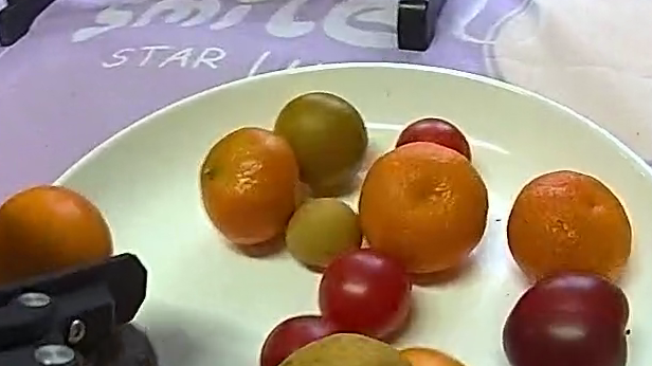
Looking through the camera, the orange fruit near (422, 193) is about 21 cm away.
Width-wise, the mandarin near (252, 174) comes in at 4 cm.
